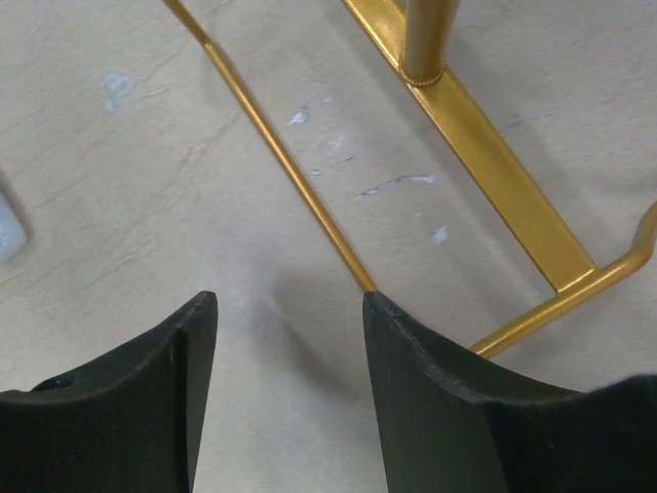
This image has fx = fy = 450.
**hey which is further back, the surface at (634, 336) or the surface at (161, 314)**
The surface at (161, 314).

**More than 4 inches between the camera and the surface at (654, 348)?**
Yes.

**Looking at this photo, what's the depth of the table at (159, 205)?**
7.4 inches.

**From the camera, how far is the surface at (195, 175)?**
7.3 inches.

**What's the distance to the surface at (447, 199) from the camera position?**
6.6 inches.

**Give me the range from the camera to the surface at (256, 439).**
7.2 inches.

